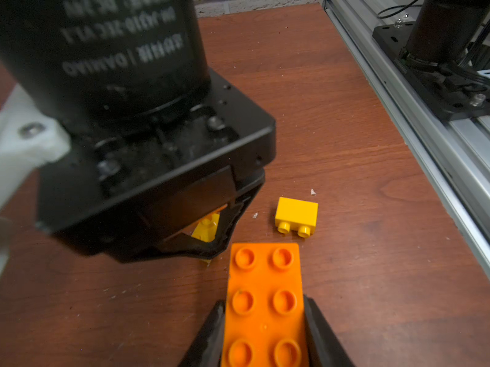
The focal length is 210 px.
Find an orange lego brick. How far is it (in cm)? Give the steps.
Pixel: (265, 314)
Opposite edges: (226, 305), (303, 305)
Span in the image = 303 − 226 = 77 px
True span ≈ 3.0 cm
Distance from the camera = focal length × true span ÷ span in the image = 210 × 3.0 ÷ 77 = 8.2 cm
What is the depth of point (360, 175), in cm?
19.0
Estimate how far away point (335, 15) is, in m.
0.400
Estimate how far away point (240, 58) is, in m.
0.313
